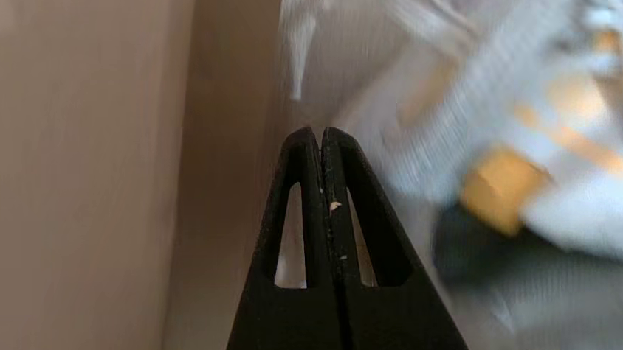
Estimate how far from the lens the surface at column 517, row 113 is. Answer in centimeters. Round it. 14 cm
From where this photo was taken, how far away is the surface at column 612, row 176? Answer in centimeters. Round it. 13 cm
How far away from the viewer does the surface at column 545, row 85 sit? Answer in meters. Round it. 0.14 m
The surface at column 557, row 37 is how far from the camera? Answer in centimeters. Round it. 14 cm
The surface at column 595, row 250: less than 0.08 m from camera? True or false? false
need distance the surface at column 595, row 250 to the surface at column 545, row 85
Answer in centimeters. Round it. 5 cm
